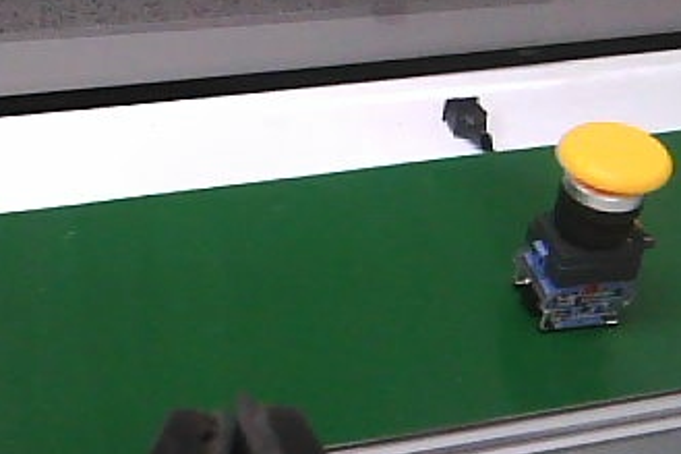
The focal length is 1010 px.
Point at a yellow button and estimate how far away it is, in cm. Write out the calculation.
Location: (613, 158)
Endpoints: (557, 153), (672, 163)
Apparent span = sqrt((672 - 557)^2 + (163 - 153)^2) = 115 px
True span: about 3.8 cm
Distance from the camera = focal length * true span / apparent span = 1010 * 3.8 / 115 = 33.4 cm
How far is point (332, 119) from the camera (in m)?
0.617
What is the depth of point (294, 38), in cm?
62.7
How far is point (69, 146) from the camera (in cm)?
59.1
